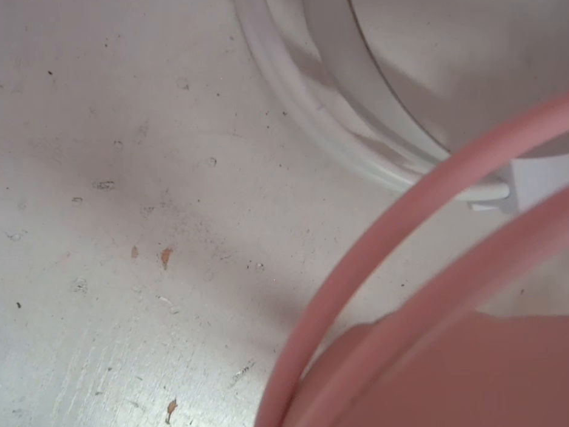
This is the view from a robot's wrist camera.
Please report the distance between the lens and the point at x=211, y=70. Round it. Around 7 inches.
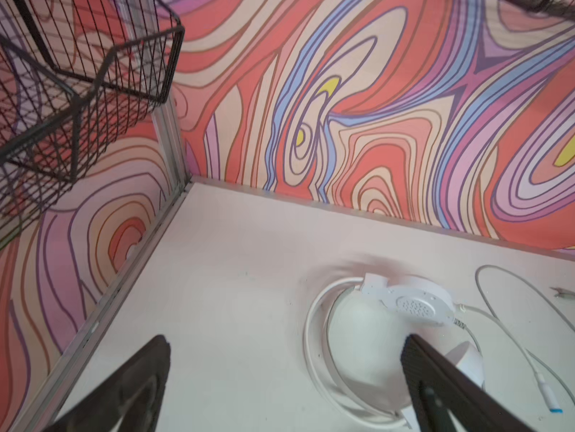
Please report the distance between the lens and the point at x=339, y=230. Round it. Around 20 inches.
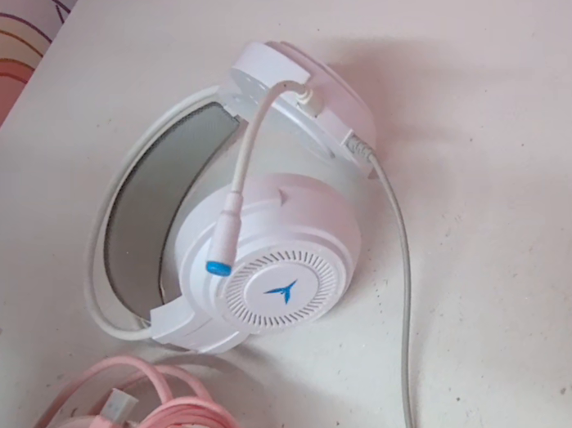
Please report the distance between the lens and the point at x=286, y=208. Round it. Around 11 inches.
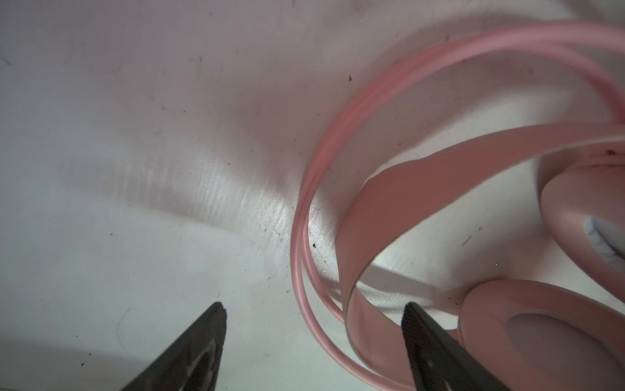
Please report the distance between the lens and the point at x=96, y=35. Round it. Around 3 inches.
